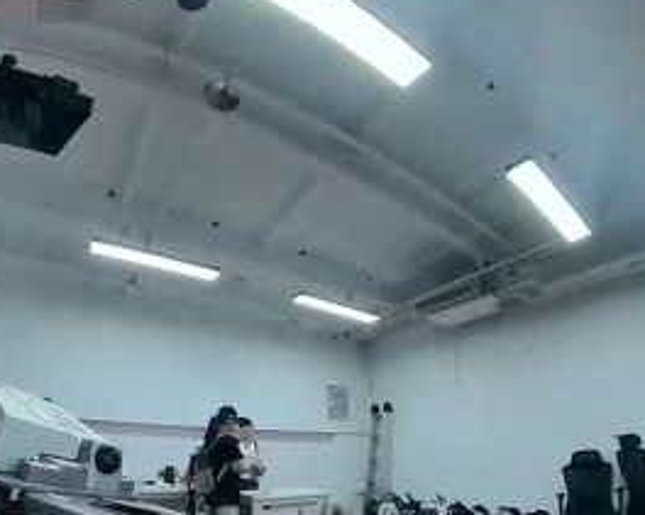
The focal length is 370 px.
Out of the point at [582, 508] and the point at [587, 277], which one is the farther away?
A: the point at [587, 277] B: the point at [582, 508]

A: the point at [587, 277]

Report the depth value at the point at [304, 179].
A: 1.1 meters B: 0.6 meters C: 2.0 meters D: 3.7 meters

D: 3.7 meters

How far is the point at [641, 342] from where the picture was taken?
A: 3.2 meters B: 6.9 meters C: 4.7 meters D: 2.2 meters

A: 3.2 meters

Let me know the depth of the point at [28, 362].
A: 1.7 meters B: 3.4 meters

B: 3.4 meters

